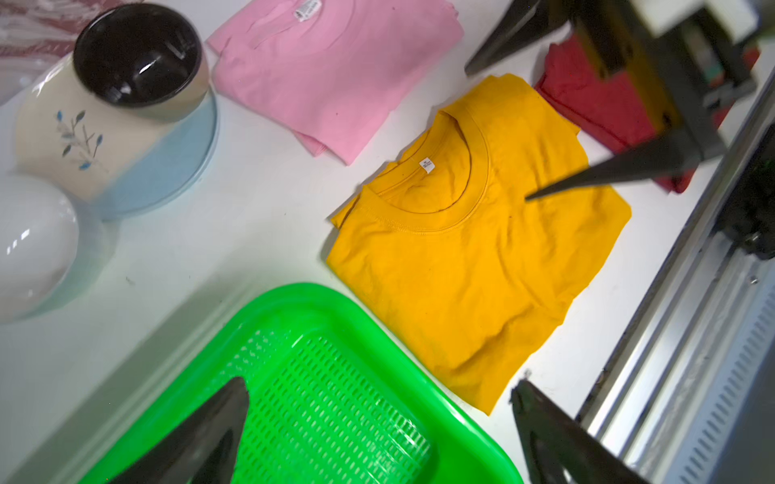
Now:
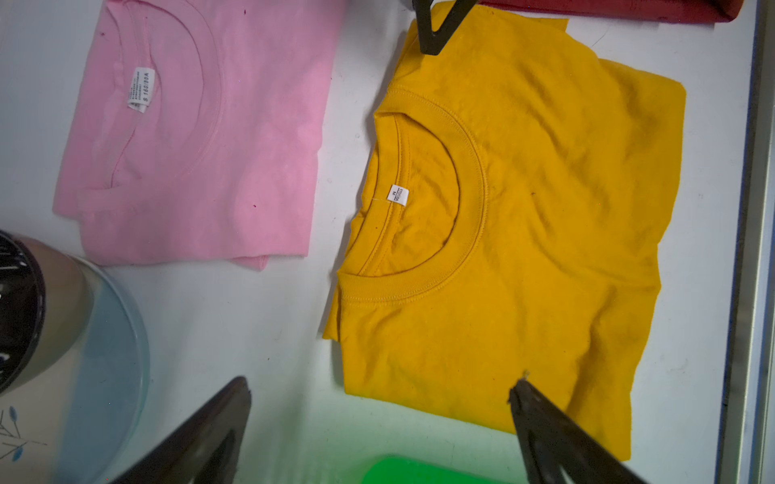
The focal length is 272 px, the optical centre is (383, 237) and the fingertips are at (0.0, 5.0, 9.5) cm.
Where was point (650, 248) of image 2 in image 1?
[568, 297]
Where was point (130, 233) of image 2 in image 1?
[249, 82]
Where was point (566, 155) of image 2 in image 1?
[542, 206]
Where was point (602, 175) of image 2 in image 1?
[558, 231]
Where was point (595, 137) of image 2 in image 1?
[565, 206]
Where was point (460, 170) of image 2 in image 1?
[473, 175]
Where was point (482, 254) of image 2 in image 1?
[460, 231]
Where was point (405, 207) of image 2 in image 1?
[427, 174]
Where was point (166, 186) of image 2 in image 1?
[289, 70]
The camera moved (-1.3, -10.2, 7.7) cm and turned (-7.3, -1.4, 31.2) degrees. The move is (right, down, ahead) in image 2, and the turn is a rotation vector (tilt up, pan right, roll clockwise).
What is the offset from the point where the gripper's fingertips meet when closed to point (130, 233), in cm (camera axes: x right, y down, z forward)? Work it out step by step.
Same point in image 1: (249, 82)
Lens distortion: small, but non-square pixels can throw off triangulation
Estimated depth ≈ 23.3 cm
Right of the camera = (x - centre x) * depth / focal length = (130 - 383) * 23.3 / 272 = -21.7 cm
Down from the camera = (y - centre y) * depth / focal length = (233 - 237) * 23.3 / 272 = -0.3 cm
Offset = (right, down, depth) - fingertips = (-21.7, -0.3, 23.3) - (0.0, 5.0, 9.5) = (-21.7, -5.3, 13.8) cm
Would closing now pinch that exact spot? no
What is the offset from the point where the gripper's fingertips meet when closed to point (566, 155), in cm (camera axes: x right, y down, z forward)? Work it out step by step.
Same point in image 1: (542, 206)
Lens distortion: small
With the camera's turn undone = (542, 206) rotated by (7.3, 1.4, -31.2) degrees = (507, 86)
Parallax in y = 86 - 155 = -69 px
Pixels from centre = 86 - 237 = -151 px
Depth = (focal length * move down - pixels from centre * move ahead) / parallax = (272 * (-10.2) - (-151) * 7.7) / (-69) = (-2774.4 - (-1162.7)) / (-69) = -1611.7 / (-69) = 23.4 cm
Right of the camera ≈ 15.8 cm
Down from the camera ≈ -6.6 cm
Offset = (right, down, depth) - fingertips = (15.8, -6.6, 23.4) - (0.0, 5.0, 9.5) = (15.8, -11.6, 13.9) cm
Would closing now pinch that exact spot? no
